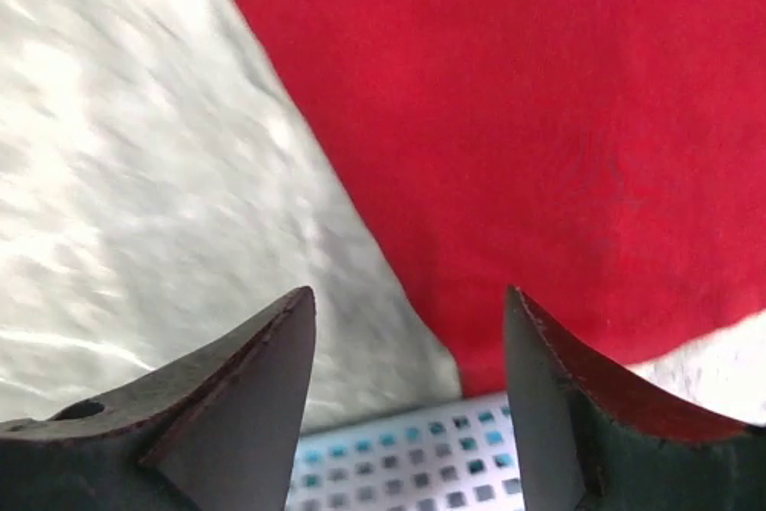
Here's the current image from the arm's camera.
(1) How far am I from the red cloth at (607, 87), measured at the fingertips (inches)? Digits only.
Solution: 4.1
